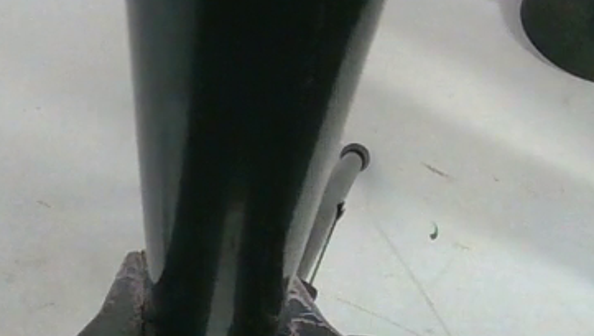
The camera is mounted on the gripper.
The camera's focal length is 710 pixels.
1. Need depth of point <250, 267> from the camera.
3.1 inches
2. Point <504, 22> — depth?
21.9 inches
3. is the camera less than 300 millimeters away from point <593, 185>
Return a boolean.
false
